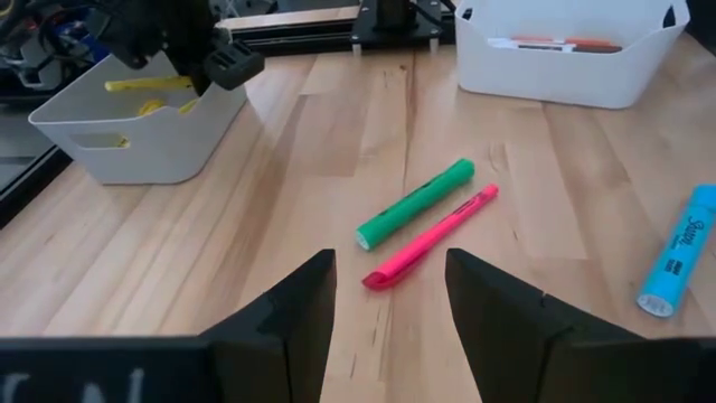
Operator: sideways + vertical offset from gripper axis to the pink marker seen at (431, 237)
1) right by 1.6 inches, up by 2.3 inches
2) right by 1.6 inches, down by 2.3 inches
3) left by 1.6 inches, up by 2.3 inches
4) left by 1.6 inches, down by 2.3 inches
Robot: 2) right by 1.6 inches, down by 2.3 inches
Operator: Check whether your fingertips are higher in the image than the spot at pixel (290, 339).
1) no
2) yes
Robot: 2) yes
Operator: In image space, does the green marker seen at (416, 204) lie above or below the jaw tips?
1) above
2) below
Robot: 1) above
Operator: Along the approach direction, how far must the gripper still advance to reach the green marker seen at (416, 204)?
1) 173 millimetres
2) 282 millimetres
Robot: 1) 173 millimetres
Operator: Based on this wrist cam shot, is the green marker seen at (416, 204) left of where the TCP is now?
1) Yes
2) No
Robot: 2) No
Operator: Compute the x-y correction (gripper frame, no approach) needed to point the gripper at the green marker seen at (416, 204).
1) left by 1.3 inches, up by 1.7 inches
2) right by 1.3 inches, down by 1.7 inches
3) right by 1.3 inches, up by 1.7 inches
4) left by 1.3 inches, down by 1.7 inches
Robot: 2) right by 1.3 inches, down by 1.7 inches
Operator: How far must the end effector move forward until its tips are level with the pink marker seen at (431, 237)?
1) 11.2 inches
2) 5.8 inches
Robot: 2) 5.8 inches
